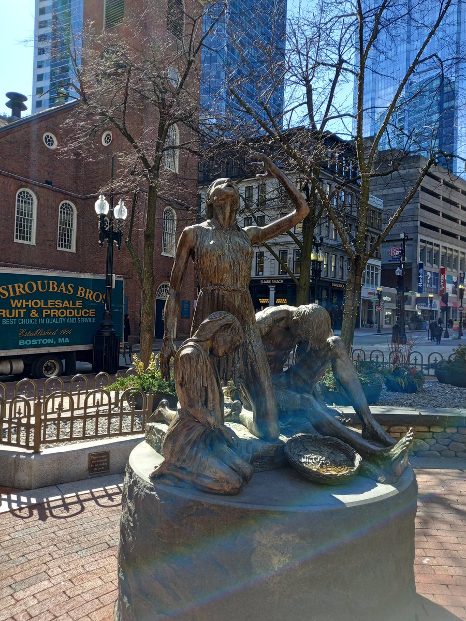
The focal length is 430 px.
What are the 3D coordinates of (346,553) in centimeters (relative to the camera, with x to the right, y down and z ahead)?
(67, 145, 257)

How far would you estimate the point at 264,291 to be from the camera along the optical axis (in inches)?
1642

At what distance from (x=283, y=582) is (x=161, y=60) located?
41.5 ft

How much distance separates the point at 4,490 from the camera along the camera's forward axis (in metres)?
5.23

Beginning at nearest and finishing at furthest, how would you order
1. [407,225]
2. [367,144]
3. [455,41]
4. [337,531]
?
1. [337,531]
2. [455,41]
3. [367,144]
4. [407,225]

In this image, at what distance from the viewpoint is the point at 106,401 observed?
9117 mm

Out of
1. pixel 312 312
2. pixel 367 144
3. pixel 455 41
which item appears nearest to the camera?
pixel 312 312

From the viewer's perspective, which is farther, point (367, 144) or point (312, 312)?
point (367, 144)

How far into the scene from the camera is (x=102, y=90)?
12.3 m

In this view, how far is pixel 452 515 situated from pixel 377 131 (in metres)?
11.5

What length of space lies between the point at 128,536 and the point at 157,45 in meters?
13.8

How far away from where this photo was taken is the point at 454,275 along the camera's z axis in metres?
69.8

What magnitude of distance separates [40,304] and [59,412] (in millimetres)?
8689

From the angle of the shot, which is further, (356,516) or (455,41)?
(455,41)

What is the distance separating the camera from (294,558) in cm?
250

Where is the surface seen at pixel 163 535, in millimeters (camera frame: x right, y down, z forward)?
(-430, 1402, 2689)

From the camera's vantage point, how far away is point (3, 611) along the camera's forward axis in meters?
3.15

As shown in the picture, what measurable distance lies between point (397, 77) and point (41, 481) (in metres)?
12.4

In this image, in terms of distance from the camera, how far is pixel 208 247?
3.41 metres

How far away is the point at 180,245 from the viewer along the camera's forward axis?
3.54 m

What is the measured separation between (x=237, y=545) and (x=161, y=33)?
68.4 ft

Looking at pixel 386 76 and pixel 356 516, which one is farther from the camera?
pixel 386 76

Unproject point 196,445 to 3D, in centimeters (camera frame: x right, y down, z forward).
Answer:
(-24, 88, 282)
